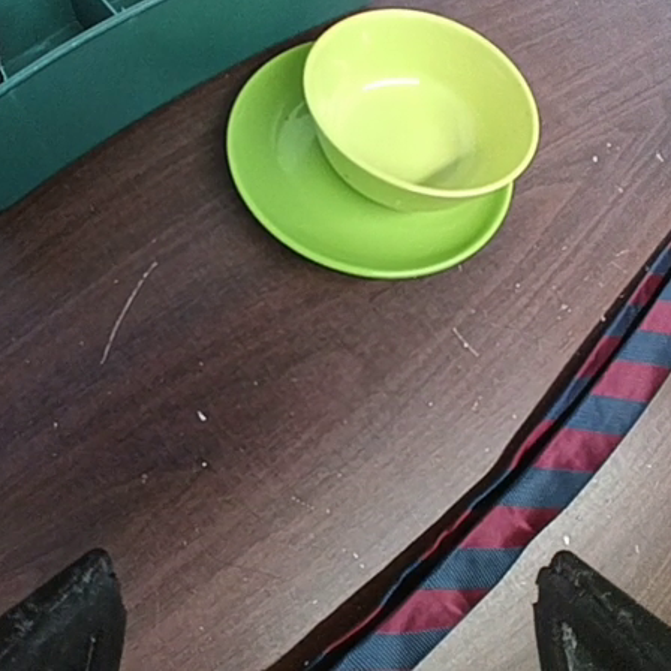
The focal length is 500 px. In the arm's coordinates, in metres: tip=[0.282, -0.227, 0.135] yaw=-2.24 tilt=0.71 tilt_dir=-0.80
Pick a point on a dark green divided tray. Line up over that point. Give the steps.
Dark green divided tray: at (107, 33)
Going straight down, the gripper lands at: (297, 522)
Offset right in the picture ≈ -0.090 m
Offset up in the picture ≈ 0.190 m
Picture right, in the arm's axes = (cos(yaw), sin(yaw)) = (cos(-2.24), sin(-2.24)) = (-0.620, -0.784)
Picture up, in the arm's axes = (-sin(yaw), cos(yaw)) = (0.784, -0.620)
Move = offset right × picture right + offset up × picture up = -0.090 × (-0.620, -0.784) + 0.190 × (0.784, -0.620) = (0.205, -0.047) m
New position = tip + move = (0.282, -0.227) + (0.205, -0.047) = (0.487, -0.274) m
Distance to move = √(0.205² + (-0.047)²) = 0.210 m
Lined up already (within 0.02 m)? 0.210 ≥ 0.02, so no
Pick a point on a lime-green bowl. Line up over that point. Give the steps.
Lime-green bowl: at (423, 110)
Going straight down, the gripper lands at: (297, 522)
Offset right in the picture ≈ 0.062 m
Offset up in the picture ≈ 0.207 m
Picture right, in the arm's axes = (cos(yaw), sin(yaw)) = (cos(-2.24), sin(-2.24)) = (-0.620, -0.784)
Picture up, in the arm's axes = (-sin(yaw), cos(yaw)) = (0.784, -0.620)
Move = offset right × picture right + offset up × picture up = 0.062 × (-0.620, -0.784) + 0.207 × (0.784, -0.620) = (0.124, -0.177) m
New position = tip + move = (0.282, -0.227) + (0.124, -0.177) = (0.406, -0.404) m
Distance to move = √(0.124² + (-0.177)²) = 0.216 m
Lined up already (within 0.02 m)? 0.216 ≥ 0.02, so no
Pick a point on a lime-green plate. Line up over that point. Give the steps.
Lime-green plate: at (286, 183)
Going straight down, the gripper lands at: (297, 522)
Offset right in the picture ≈ -0.009 m
Offset up in the picture ≈ 0.160 m
Picture right, in the arm's axes = (cos(yaw), sin(yaw)) = (cos(-2.24), sin(-2.24)) = (-0.620, -0.784)
Picture up, in the arm's axes = (-sin(yaw), cos(yaw)) = (0.784, -0.620)
Move = offset right × picture right + offset up × picture up = -0.009 × (-0.620, -0.784) + 0.160 × (0.784, -0.620) = (0.131, -0.092) m
New position = tip + move = (0.282, -0.227) + (0.131, -0.092) = (0.413, -0.319) m
Distance to move = √(0.131² + (-0.092)²) = 0.160 m
Lined up already (within 0.02 m)? 0.160 ≥ 0.02, so no
